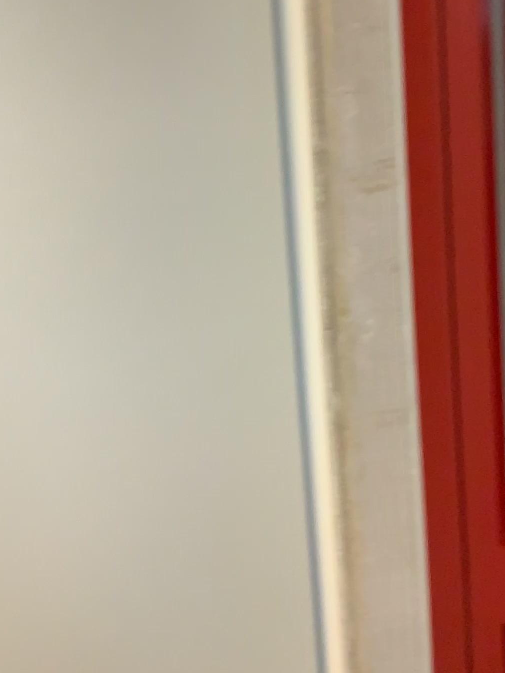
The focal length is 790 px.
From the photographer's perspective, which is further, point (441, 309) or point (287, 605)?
point (287, 605)

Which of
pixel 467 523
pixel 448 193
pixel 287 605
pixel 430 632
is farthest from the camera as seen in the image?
pixel 287 605

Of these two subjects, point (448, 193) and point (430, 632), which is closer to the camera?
point (448, 193)

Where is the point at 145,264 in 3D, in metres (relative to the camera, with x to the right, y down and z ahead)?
(-0.14, -0.09, 1.00)

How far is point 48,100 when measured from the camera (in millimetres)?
922

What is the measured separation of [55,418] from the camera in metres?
0.97

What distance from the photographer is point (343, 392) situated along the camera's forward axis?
105 centimetres

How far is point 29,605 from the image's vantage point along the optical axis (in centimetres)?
98

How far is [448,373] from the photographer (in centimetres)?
98

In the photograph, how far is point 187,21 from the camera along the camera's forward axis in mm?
989

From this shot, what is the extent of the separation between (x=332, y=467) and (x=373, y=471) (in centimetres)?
7

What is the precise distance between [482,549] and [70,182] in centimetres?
66

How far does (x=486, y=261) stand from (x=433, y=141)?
0.15m

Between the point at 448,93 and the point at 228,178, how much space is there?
0.99ft

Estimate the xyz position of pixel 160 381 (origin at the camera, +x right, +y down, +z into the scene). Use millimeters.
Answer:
(-119, 57, 1025)

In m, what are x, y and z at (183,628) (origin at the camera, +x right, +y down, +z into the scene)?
(-0.09, 0.39, 1.08)

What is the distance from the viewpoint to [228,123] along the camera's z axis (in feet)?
3.37

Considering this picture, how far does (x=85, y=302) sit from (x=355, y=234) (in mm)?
349

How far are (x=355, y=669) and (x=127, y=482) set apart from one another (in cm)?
41

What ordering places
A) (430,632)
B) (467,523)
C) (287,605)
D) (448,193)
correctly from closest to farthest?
(448,193) < (467,523) < (430,632) < (287,605)

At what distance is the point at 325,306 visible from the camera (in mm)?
1058

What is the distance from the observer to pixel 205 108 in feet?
3.32

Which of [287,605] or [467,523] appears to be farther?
[287,605]
